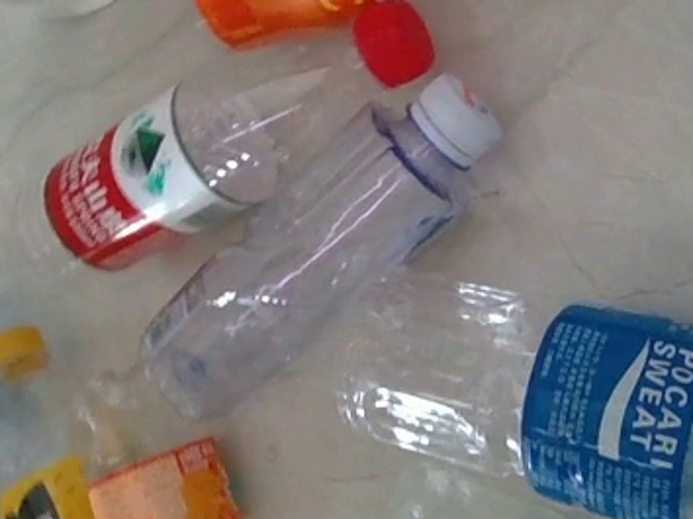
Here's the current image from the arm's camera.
By the rule that equal-sized things look smaller with distance, which of two equal-sized objects at these positions would seem largest, the red-label bottle @ column 118, row 188 or the blue-label bottle @ column 607, row 410? -> the blue-label bottle
If someone looks at this photo as it is, which side, right or left, should they search for the red-label bottle @ column 118, row 188? -> left
In standard image pixel coordinates, would the check x(the blue-label bottle @ column 607, row 410) > x(the red-label bottle @ column 118, row 188) pass? -> yes
To close the horizontal gap between the blue-label bottle @ column 607, row 410 and the gripper by moving only the gripper, should it be shifted left or right? -> right
If a flash went off at the camera, which object would its light reach first, the blue-label bottle @ column 607, row 410 or the red-label bottle @ column 118, row 188? -> the blue-label bottle
